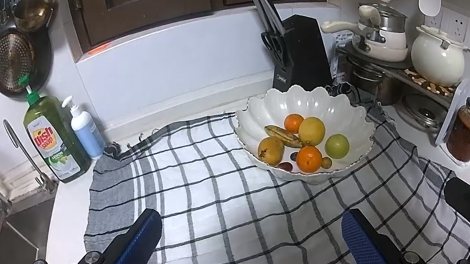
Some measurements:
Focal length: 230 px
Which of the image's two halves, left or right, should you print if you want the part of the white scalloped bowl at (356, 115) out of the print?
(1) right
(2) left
(2)
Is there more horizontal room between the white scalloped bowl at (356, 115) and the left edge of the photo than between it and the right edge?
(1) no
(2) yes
(2)
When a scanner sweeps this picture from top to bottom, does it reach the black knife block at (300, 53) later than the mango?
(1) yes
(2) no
(2)
